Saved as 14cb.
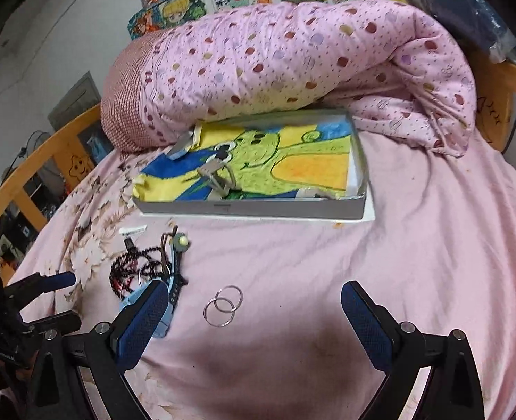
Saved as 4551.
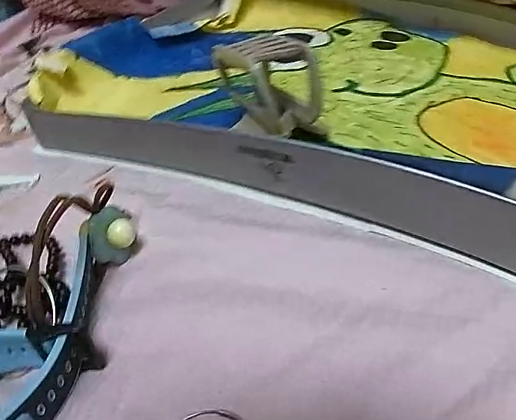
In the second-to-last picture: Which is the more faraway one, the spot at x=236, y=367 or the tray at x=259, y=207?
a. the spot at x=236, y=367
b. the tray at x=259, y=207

b

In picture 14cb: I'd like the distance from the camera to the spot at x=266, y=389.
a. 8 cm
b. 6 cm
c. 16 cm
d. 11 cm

d

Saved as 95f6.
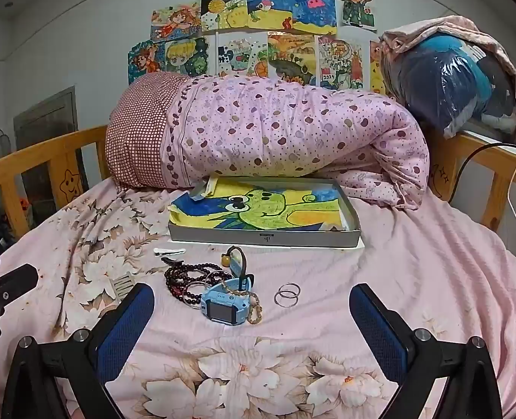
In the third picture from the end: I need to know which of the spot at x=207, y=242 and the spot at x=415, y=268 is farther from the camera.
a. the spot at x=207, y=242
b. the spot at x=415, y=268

a

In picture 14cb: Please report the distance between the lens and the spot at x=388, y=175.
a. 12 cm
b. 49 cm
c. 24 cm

c

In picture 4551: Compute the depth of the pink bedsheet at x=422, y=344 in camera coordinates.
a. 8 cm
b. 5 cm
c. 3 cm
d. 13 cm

d

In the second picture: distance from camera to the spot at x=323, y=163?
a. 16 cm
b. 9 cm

a

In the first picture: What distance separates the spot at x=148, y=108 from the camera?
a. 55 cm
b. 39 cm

b

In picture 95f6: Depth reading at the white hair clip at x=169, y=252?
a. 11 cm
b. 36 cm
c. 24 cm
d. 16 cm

b

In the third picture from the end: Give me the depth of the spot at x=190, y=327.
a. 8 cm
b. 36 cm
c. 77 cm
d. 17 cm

d

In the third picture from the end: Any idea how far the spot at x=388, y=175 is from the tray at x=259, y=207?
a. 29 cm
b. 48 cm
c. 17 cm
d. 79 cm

c

